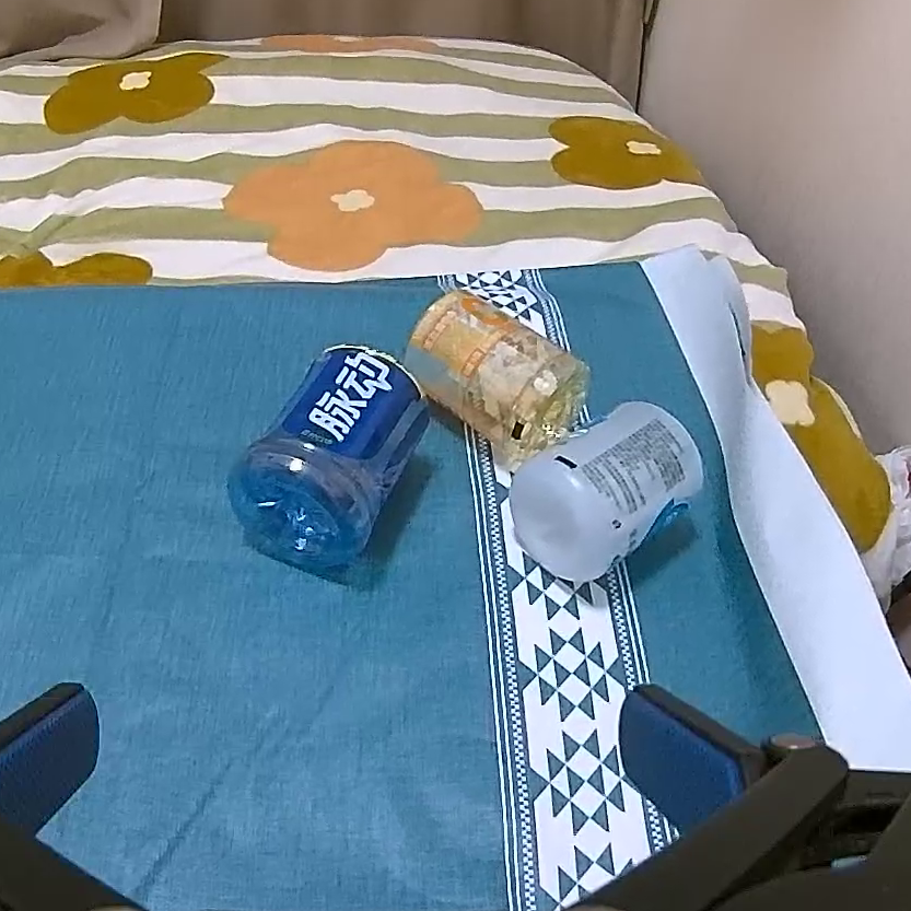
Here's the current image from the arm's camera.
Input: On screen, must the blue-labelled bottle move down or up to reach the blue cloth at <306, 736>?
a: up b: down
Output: b: down
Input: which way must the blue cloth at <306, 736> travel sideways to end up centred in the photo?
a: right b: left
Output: a: right
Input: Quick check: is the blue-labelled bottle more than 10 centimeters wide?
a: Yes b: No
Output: b: No
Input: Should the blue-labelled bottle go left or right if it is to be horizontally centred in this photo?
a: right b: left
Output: a: right
